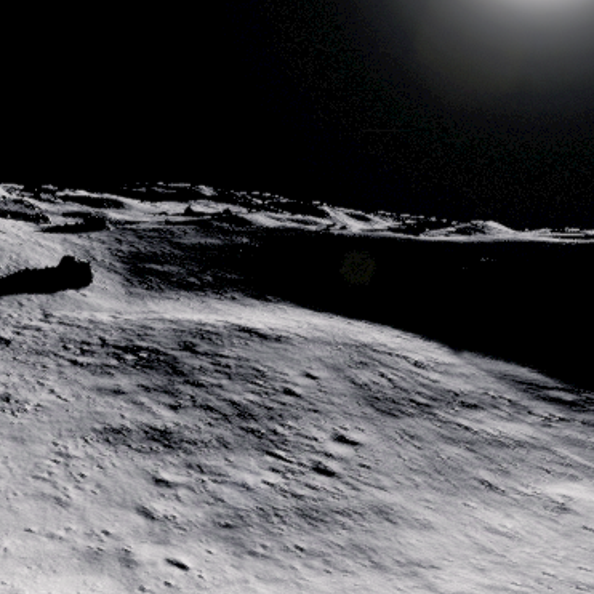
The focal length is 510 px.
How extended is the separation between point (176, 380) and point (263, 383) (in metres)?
4.70

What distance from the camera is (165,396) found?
83.5 ft

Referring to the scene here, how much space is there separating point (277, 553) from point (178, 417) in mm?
10600

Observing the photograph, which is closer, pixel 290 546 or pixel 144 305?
pixel 290 546

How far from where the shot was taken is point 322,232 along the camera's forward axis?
81303 millimetres

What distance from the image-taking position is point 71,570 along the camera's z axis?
12.2 m

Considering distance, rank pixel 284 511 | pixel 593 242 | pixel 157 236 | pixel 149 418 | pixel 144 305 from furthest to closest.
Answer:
pixel 157 236
pixel 593 242
pixel 144 305
pixel 149 418
pixel 284 511

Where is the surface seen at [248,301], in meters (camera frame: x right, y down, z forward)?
(-4.81, 0.83, 52.38)

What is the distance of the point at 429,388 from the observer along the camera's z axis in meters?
30.4

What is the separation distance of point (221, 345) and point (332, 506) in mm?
18766

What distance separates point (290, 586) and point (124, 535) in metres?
5.15

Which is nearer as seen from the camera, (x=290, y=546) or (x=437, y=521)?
(x=290, y=546)

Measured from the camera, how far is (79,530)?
1411cm

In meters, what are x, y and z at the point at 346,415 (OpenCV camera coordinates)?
(2.51, 6.07, 25.12)

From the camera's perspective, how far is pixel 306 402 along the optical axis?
2619 centimetres

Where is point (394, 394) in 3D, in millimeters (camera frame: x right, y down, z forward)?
(5585, 5696, 28553)

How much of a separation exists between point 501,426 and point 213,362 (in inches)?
658

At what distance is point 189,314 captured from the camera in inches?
1746

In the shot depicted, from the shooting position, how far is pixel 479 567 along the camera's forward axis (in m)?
14.0

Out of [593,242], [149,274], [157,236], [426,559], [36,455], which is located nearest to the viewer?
[426,559]

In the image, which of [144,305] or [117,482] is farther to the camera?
[144,305]

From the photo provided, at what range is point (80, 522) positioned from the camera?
47.7 ft

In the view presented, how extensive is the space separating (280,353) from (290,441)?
1198 cm
